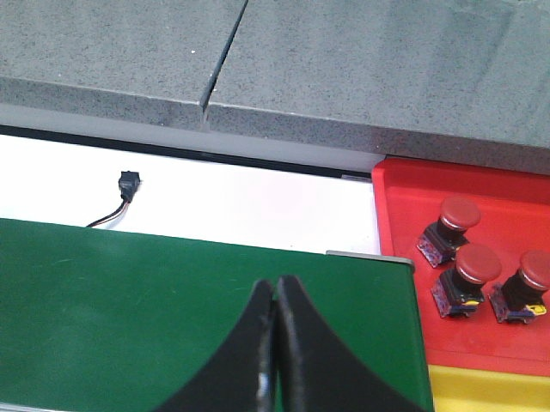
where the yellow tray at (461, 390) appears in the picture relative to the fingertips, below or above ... below
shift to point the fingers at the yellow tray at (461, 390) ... 153 millimeters to the right, 206 millimeters down
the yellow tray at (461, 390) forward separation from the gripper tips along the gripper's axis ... 180 millimeters
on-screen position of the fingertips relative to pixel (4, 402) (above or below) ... above
